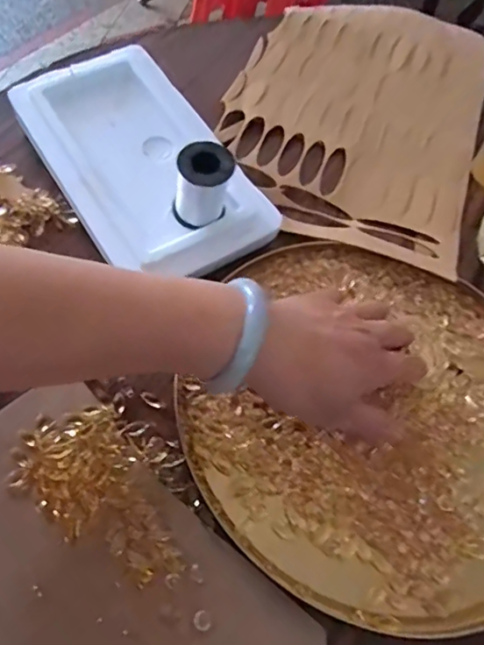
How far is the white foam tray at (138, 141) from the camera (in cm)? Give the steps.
Edge pixels: (81, 61), (214, 270)
Actual size ≈ 22.1 cm
Apparent size = √((214 - 81)² + (270 - 61)²) = 248 px
Focal length ≈ 510 px
Distance from the camera = focal length · actual size / apparent size = 510 · 22.1 / 248 = 45.4 cm
